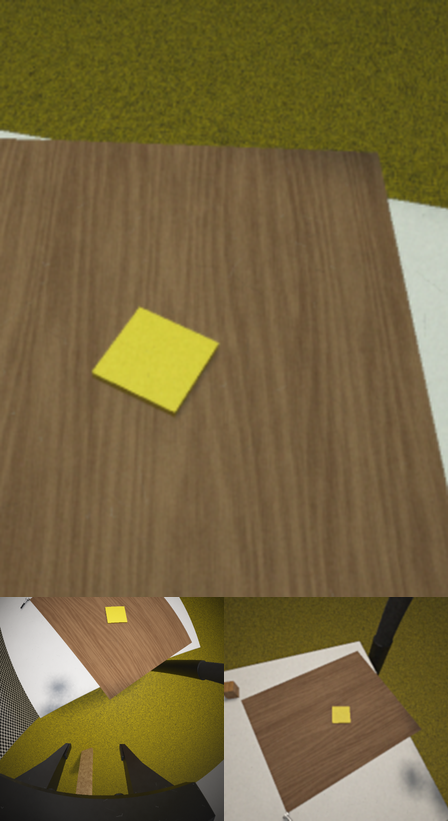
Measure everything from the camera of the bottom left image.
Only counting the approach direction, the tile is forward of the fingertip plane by 268 mm.
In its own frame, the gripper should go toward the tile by 48 mm right and 272 mm up.
